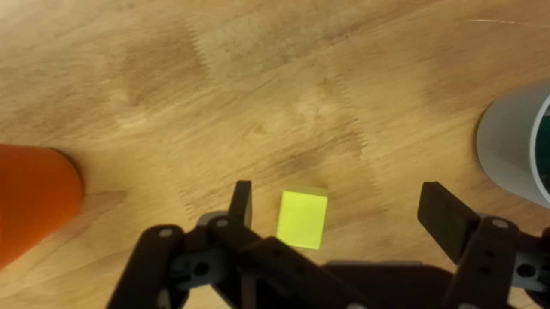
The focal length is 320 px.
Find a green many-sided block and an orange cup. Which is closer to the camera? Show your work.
Green many-sided block: pixel (304, 201), depth ≈ 19.3 cm
Orange cup: pixel (41, 183), depth ≈ 17.1 cm
Depths: 17.1 < 19.3
Closer: orange cup
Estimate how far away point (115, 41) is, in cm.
20.9
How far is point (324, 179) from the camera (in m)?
0.22
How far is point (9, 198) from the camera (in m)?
0.14
